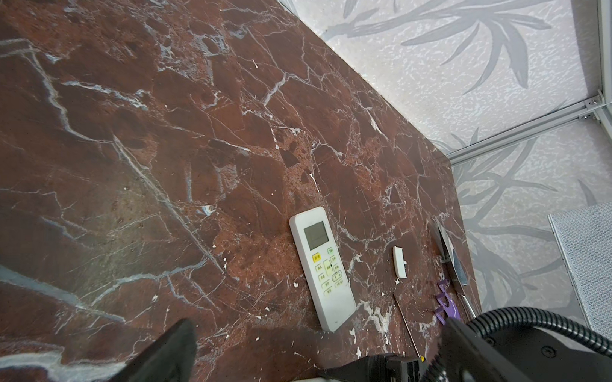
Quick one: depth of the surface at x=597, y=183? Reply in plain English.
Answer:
About 57.6 centimetres.
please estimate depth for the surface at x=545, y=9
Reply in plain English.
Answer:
It's about 44.8 centimetres away.
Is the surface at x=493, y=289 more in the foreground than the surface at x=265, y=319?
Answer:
no
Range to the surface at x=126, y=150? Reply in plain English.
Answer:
21.7 centimetres, roughly.
